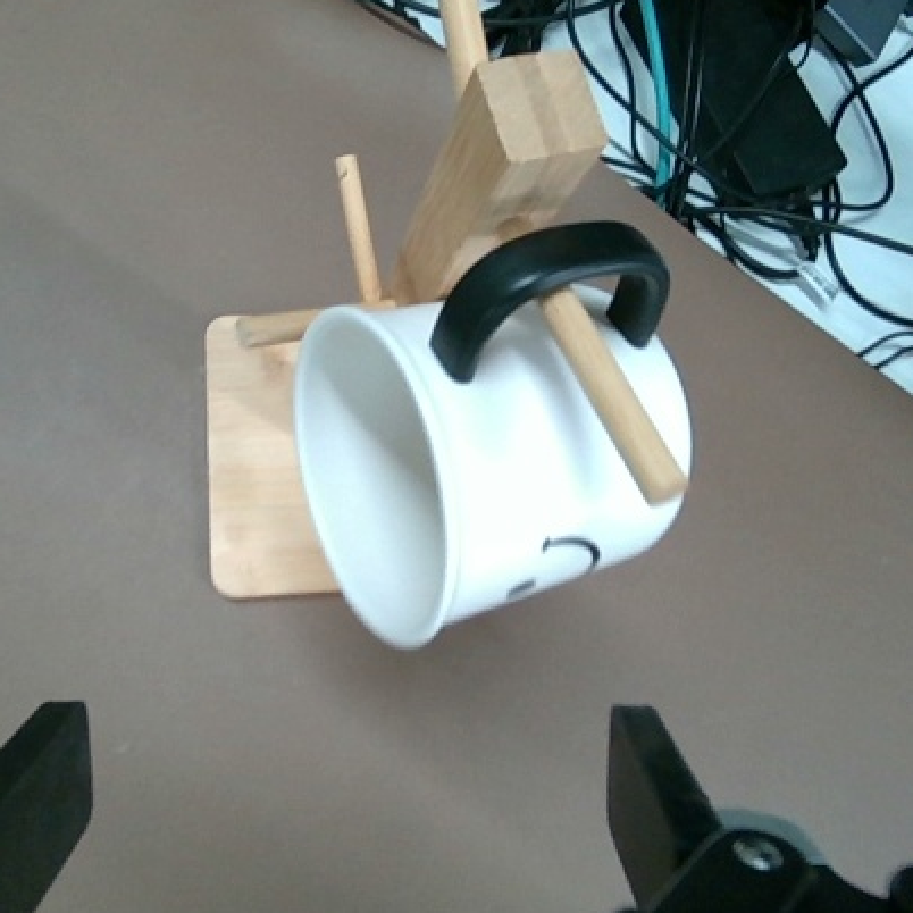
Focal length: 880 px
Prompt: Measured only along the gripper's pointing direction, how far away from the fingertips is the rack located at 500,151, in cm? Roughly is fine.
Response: approx. 4 cm

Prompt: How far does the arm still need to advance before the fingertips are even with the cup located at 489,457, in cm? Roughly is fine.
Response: approx. 5 cm

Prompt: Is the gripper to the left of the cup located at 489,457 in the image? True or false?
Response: true

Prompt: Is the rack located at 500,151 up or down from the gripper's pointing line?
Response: up

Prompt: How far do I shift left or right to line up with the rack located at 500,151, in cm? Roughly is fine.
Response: 3 cm to the right

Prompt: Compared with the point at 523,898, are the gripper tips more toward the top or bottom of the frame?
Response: top

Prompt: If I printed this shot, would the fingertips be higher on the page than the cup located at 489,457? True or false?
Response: false

